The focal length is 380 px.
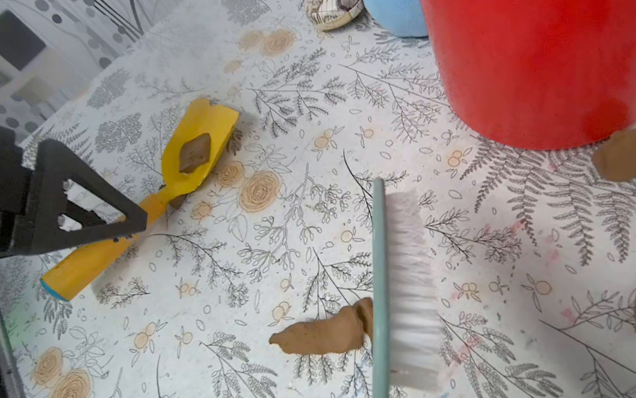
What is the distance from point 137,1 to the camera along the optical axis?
2.029 ft

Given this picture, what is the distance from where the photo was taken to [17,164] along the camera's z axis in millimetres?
261

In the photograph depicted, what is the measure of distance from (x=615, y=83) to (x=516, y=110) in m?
0.053

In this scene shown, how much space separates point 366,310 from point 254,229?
4.80 inches

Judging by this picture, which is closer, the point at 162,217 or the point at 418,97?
the point at 418,97

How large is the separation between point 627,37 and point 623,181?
88 millimetres

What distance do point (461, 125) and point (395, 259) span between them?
20.0 centimetres

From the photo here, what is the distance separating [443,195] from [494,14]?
0.113 meters

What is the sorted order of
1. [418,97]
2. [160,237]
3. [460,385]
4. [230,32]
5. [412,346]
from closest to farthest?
1. [412,346]
2. [460,385]
3. [418,97]
4. [160,237]
5. [230,32]

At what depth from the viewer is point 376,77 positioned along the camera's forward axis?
13.89 inches

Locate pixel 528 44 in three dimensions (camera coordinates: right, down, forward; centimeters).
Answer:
(10.7, -7.3, 18.7)

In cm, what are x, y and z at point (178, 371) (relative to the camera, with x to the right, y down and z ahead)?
(-9.7, 11.5, 27.9)

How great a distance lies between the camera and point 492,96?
9.11 inches

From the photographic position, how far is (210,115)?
1.293 ft

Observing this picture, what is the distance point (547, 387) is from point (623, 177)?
0.431 ft

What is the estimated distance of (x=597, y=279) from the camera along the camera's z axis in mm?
192

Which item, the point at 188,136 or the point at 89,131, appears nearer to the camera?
the point at 188,136

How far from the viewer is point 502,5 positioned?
17.9 centimetres

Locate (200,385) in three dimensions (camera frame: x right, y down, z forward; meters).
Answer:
(-0.079, 0.120, 0.266)

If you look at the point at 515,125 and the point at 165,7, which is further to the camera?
the point at 165,7

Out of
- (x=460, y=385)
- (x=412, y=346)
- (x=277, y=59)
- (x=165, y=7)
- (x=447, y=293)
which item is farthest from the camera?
(x=165, y=7)

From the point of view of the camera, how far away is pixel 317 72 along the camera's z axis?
38.9 cm

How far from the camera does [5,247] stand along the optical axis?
253 mm
